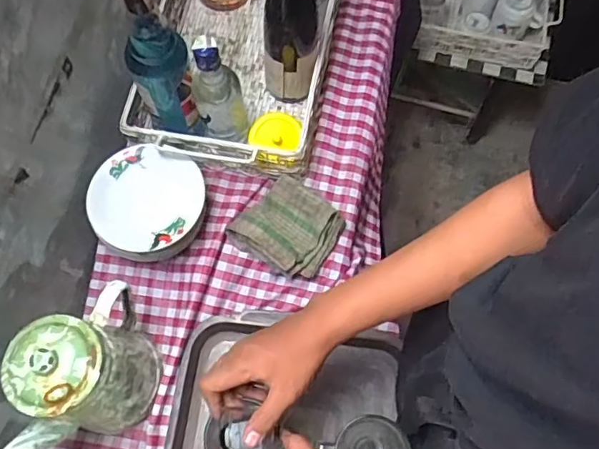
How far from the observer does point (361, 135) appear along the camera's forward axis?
2.602 ft

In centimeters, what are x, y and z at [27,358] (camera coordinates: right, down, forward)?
(-25.9, 12.8, 51.0)

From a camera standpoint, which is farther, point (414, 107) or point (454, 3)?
point (414, 107)

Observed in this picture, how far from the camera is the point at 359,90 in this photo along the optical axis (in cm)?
82.0

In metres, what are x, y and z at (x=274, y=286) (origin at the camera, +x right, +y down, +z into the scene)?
(-0.033, 0.083, 0.725)

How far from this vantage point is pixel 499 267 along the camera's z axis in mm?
450

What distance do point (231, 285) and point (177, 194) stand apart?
0.465 feet

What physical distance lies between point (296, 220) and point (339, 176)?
94 mm

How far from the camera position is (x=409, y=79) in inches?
61.63

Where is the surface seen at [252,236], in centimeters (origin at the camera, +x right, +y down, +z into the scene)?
(-6.1, 1.5, 70.4)

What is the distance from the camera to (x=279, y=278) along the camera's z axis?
723 millimetres

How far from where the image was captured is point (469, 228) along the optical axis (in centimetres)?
46.7

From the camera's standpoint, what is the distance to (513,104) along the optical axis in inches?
61.80

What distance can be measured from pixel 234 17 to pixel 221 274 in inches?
17.43

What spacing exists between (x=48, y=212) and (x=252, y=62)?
0.384 metres

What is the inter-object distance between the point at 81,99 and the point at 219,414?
1.345ft

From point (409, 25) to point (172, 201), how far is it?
786mm

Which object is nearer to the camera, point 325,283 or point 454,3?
point 325,283

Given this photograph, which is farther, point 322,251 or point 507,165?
point 507,165

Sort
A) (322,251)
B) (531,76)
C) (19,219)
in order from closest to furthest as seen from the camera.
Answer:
(19,219), (322,251), (531,76)

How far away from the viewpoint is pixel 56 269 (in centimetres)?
68.0

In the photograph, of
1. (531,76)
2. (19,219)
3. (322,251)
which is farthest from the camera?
(531,76)

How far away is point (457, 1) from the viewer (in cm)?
137.8
